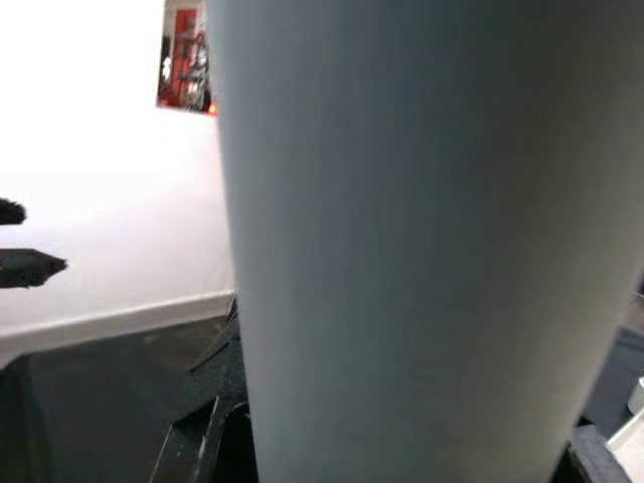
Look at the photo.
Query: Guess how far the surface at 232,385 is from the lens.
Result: 6.7 cm
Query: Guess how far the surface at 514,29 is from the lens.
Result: 3.8 cm
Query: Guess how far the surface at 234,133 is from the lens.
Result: 5.2 cm
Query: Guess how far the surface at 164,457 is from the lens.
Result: 6.1 cm
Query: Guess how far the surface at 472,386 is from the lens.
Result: 5.2 cm
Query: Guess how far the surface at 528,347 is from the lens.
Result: 5.0 cm
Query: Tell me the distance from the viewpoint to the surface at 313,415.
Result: 5.8 cm
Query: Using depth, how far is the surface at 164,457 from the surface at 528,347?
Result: 5.4 cm
